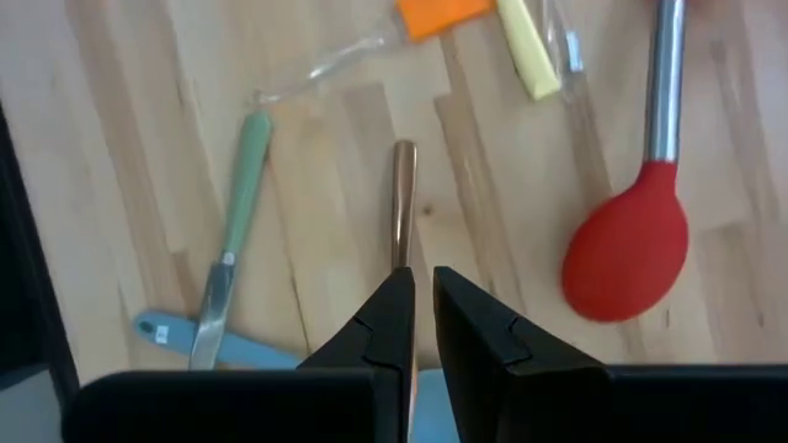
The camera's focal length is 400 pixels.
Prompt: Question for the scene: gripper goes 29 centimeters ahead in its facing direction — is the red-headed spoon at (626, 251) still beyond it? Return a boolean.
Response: False

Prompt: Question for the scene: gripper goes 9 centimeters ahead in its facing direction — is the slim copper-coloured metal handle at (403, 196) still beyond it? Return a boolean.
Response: True

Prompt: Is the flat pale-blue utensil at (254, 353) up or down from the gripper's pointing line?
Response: Down.

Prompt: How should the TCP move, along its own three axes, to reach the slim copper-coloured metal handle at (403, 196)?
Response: Left by 0.1 inches, down by 1.0 inches, forward by 6.5 inches.

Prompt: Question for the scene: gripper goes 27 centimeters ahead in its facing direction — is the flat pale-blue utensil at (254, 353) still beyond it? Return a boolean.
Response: False

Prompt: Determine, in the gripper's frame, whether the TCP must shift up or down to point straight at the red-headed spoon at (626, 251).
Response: Down.

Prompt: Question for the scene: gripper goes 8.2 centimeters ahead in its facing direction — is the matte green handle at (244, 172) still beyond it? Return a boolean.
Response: True

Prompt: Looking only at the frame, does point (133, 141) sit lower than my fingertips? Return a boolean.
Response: False.

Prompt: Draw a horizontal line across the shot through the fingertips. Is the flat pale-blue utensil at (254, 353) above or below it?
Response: Below.

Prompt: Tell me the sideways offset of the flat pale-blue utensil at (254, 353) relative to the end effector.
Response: Left by 4.2 inches.

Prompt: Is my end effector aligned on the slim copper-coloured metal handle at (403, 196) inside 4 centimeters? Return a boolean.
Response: True

